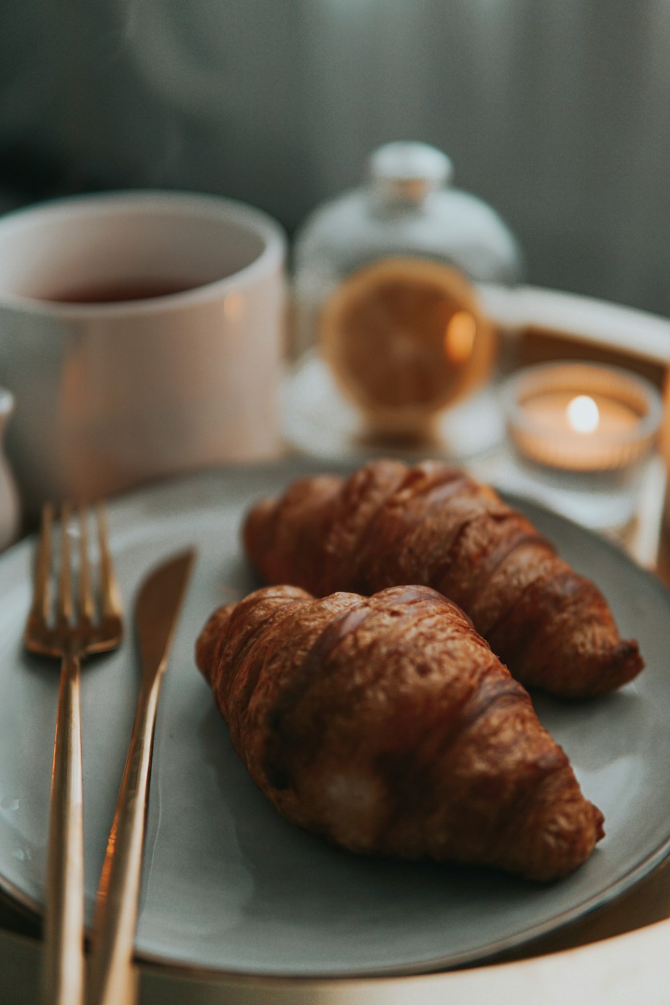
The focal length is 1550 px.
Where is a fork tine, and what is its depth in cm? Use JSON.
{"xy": [106, 570], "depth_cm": 49.9}
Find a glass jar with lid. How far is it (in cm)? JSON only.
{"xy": [400, 289], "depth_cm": 58.4}
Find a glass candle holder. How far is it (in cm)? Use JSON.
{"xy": [583, 437], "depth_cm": 56.0}
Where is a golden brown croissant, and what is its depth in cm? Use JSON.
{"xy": [394, 731], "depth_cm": 39.6}
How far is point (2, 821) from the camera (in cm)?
41.7
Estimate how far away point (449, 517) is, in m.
0.467
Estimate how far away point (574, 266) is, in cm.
71.8
